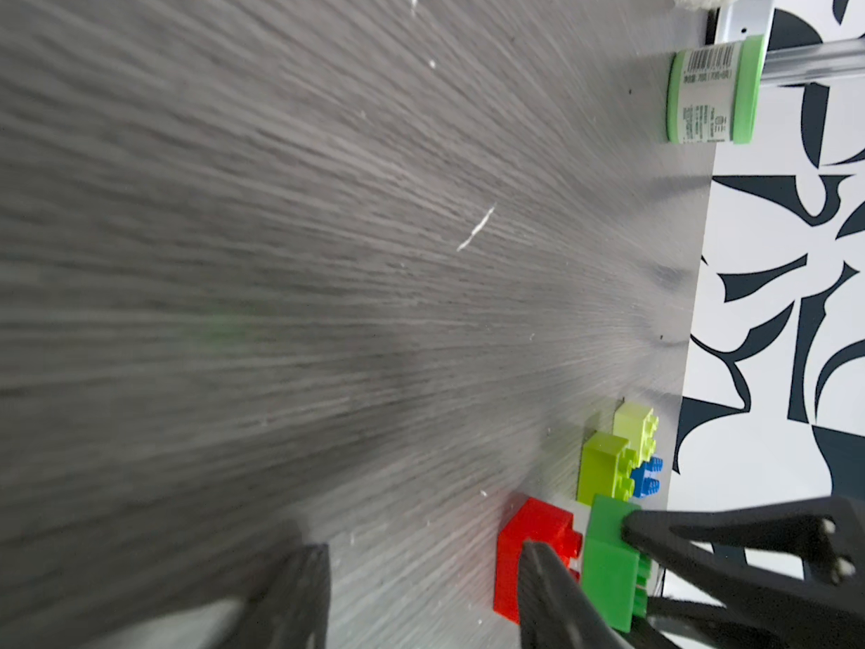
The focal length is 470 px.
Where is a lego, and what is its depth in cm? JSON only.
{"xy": [615, 566], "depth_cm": 17.2}
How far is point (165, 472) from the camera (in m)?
0.070
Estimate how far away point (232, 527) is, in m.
0.081
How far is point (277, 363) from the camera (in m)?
0.084
